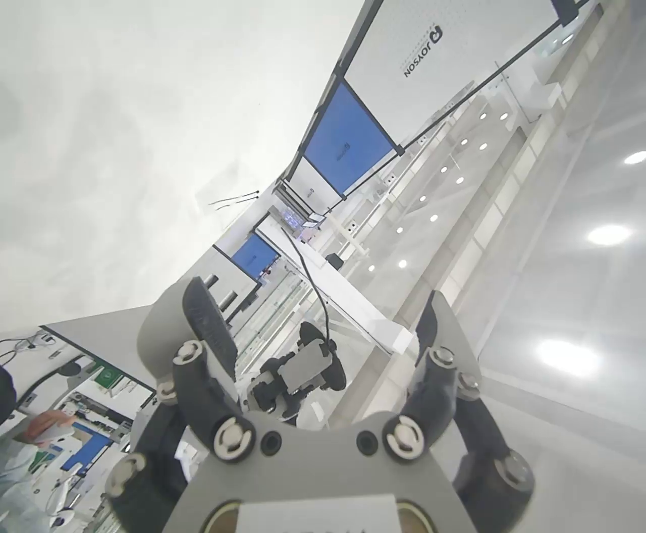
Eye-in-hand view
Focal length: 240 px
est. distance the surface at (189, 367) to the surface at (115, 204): 22.6 cm.
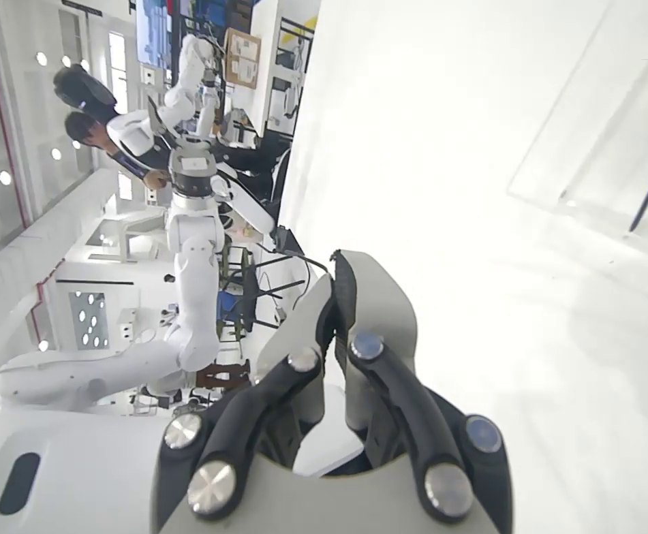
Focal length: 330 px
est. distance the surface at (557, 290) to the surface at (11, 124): 632.7 cm.
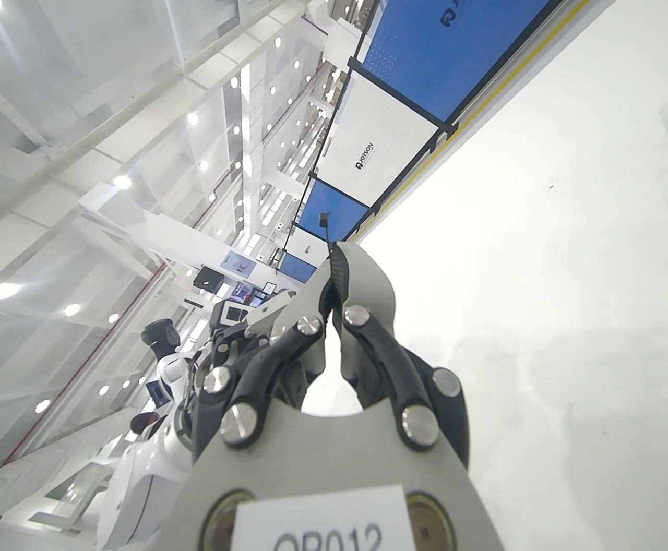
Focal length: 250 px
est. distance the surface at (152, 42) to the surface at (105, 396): 703.8 cm.
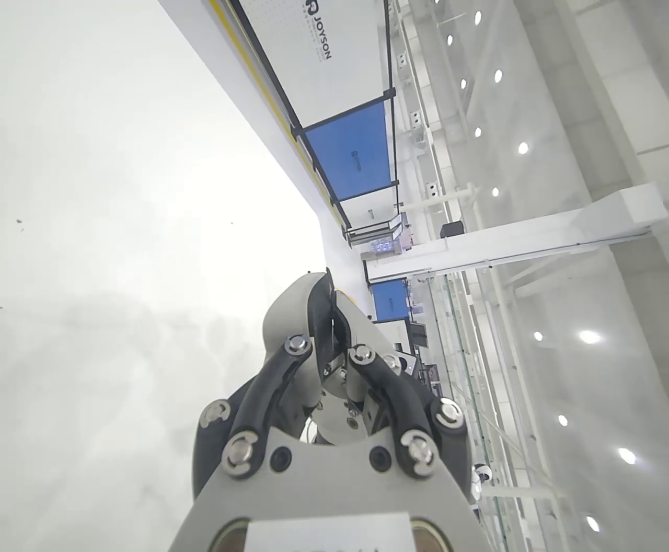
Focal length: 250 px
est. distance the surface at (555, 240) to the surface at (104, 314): 386.1 cm.
